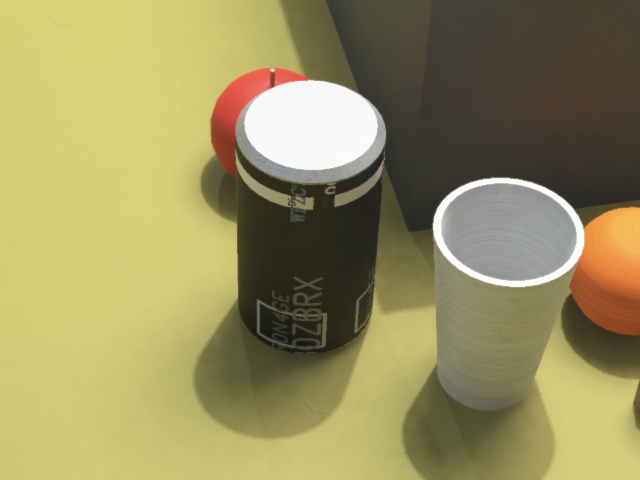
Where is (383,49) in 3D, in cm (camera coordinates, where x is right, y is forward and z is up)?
(3.3, 80.3, 9.8)

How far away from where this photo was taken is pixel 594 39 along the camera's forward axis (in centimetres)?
73.4

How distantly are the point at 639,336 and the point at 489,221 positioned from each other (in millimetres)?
111

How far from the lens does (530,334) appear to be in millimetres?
679

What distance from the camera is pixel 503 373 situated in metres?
0.700

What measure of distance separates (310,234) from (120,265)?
0.141m

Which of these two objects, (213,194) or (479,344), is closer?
(479,344)

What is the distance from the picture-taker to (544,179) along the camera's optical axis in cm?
79.7

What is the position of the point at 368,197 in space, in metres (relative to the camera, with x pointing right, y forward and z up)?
(0.021, 0.681, 0.019)

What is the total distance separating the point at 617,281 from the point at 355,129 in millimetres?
147

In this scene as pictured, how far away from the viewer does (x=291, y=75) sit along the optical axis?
2.621ft

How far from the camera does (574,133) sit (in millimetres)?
777

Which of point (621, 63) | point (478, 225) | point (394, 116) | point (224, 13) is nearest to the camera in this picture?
point (478, 225)

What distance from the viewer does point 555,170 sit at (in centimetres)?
79.4

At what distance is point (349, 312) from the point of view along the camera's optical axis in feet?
2.387

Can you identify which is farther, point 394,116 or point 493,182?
point 394,116

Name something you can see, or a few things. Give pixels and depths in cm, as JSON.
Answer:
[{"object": "cup", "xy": [491, 312], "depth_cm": 66.4}]

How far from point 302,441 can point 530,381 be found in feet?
0.359
